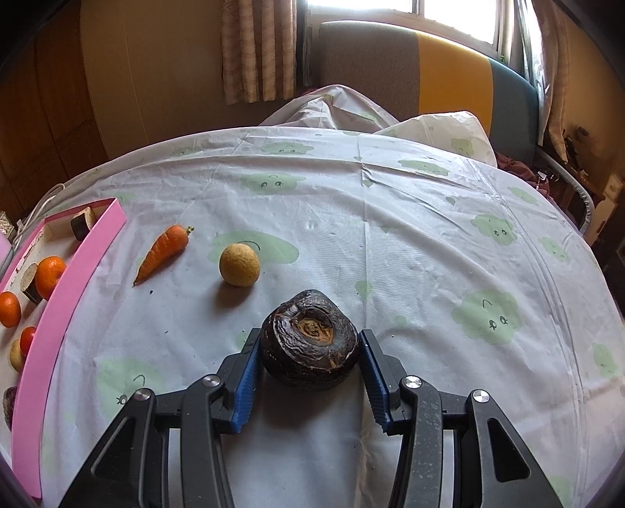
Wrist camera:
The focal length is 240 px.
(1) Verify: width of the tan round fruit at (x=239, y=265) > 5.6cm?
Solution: no
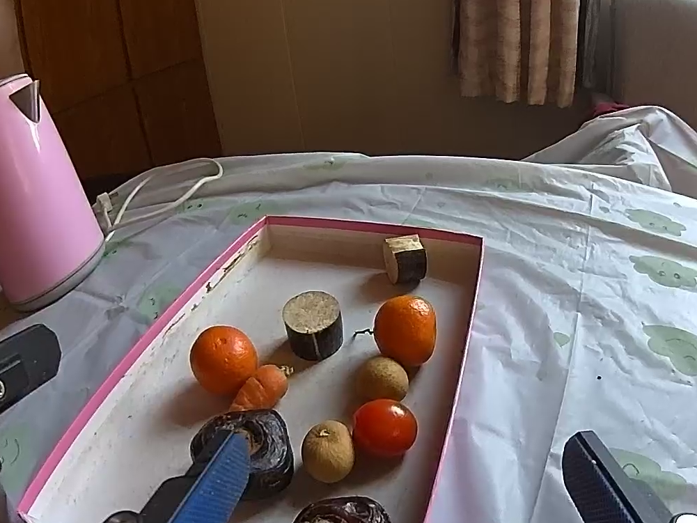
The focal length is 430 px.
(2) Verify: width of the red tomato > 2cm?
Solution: yes
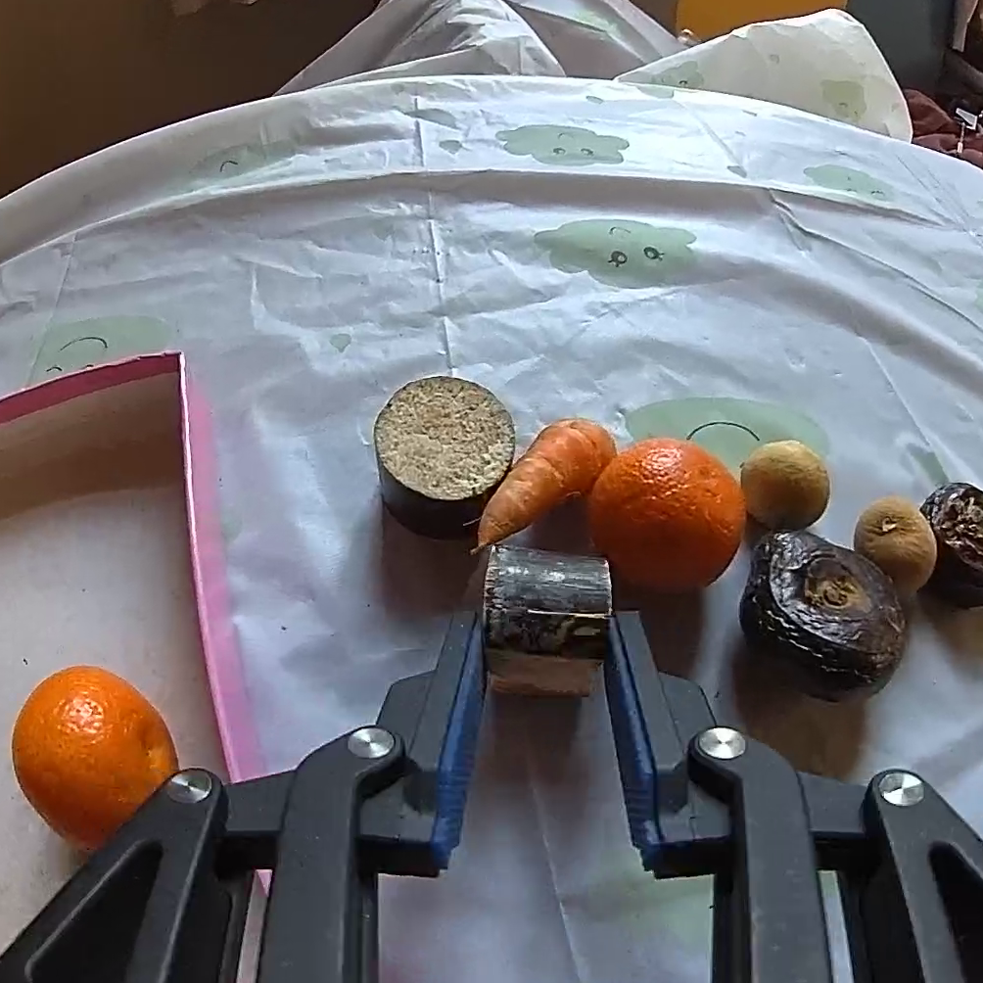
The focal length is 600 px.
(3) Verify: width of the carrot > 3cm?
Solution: no
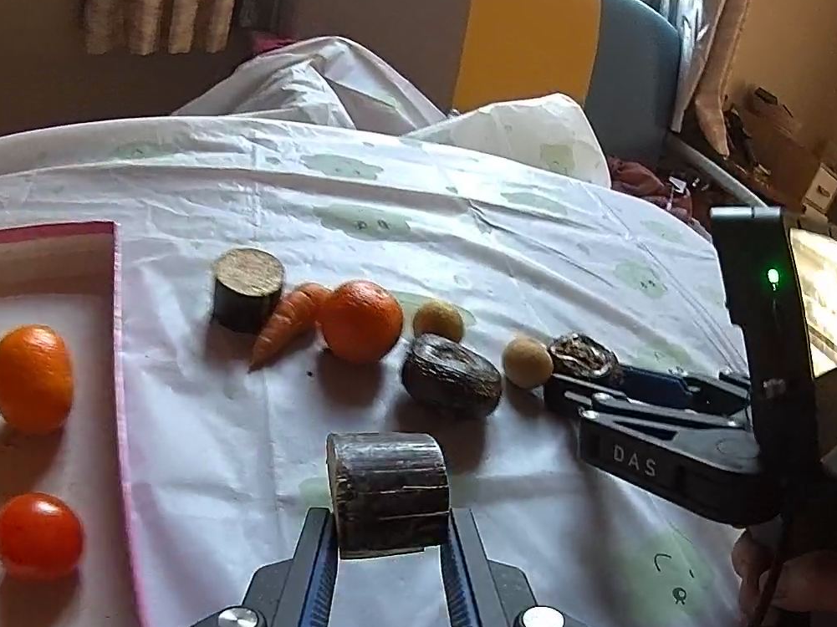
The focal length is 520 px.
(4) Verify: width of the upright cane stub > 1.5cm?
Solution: yes
